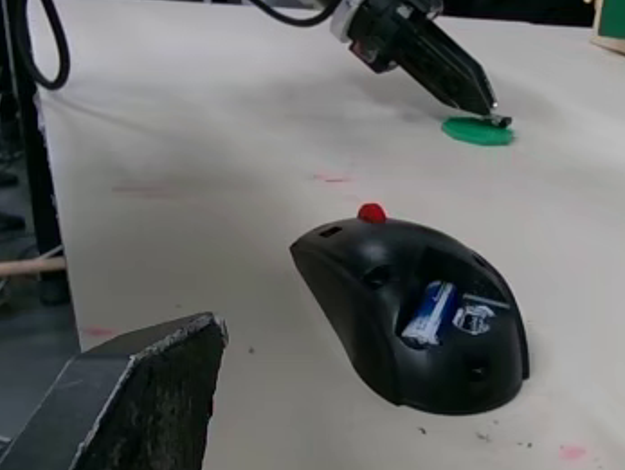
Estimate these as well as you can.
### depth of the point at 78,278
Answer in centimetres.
27.0 cm

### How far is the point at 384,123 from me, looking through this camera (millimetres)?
473 mm

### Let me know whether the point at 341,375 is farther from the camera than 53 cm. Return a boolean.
False

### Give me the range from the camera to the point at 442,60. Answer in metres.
0.471 m

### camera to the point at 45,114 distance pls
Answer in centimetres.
43.8 cm

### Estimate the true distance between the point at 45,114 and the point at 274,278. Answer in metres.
0.228 m

